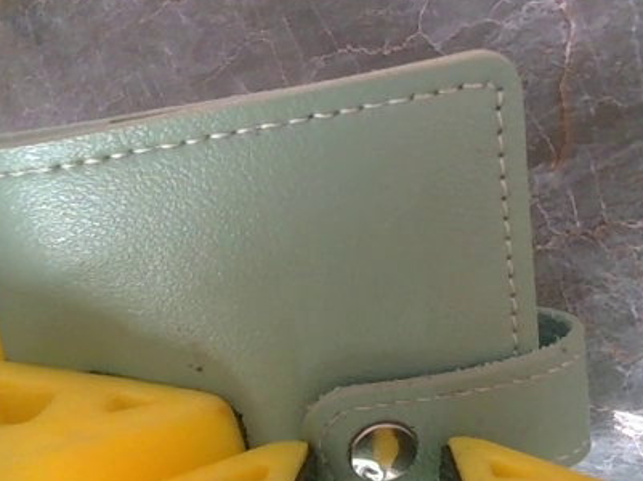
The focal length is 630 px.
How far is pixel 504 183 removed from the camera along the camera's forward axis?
0.080 m

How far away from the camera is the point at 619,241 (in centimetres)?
12.5

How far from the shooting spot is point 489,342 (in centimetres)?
8.6

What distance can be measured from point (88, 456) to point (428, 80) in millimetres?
61

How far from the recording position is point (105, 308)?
86mm

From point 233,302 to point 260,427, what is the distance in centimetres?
2.0

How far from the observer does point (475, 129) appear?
7.8 centimetres

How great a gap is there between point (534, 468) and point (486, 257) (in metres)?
0.027

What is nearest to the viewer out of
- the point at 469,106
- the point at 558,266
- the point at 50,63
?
the point at 469,106

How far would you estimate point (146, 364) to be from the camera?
0.293 ft

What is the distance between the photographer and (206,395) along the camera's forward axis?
0.089 meters

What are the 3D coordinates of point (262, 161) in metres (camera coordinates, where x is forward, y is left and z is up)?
(0.078, 0.007, 0.010)

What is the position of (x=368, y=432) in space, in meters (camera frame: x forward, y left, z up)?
(0.086, -0.006, -0.026)

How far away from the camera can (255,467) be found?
81 mm

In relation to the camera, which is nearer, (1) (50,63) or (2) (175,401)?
(2) (175,401)

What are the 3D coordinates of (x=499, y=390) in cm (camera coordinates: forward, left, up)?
(8.7, -2.5, -2.1)

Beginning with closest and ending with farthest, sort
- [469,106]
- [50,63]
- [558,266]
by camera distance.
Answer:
[469,106], [558,266], [50,63]

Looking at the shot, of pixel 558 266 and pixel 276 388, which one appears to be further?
pixel 558 266

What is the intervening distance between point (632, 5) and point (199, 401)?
4.09 inches

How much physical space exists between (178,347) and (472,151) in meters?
0.047

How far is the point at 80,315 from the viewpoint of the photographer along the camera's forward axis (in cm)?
8.7
